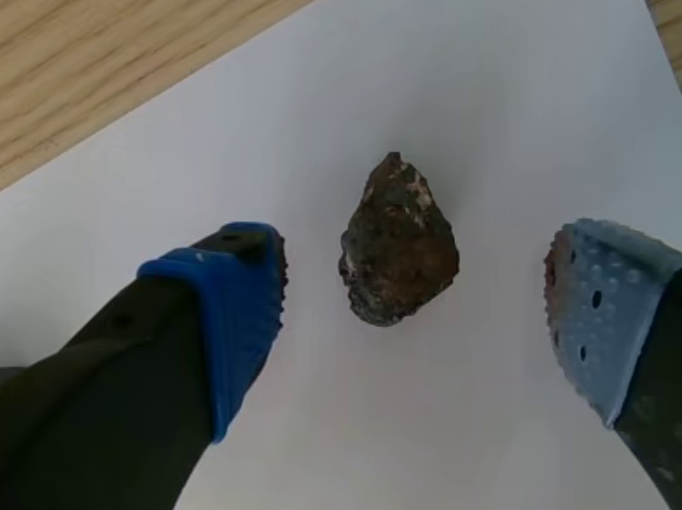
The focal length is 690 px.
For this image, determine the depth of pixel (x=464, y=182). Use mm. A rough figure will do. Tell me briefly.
Somewhere near 119 mm.
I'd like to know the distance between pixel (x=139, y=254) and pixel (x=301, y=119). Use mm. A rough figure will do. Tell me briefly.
Estimated: 39 mm.
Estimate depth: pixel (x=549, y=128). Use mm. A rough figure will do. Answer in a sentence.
I'd estimate 115 mm.
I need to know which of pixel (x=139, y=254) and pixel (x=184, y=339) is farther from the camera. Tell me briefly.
pixel (x=139, y=254)
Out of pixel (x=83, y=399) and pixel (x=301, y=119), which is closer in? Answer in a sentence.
Pretty sure it's pixel (x=83, y=399).
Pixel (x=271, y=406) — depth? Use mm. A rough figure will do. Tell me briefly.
136 mm from the camera.
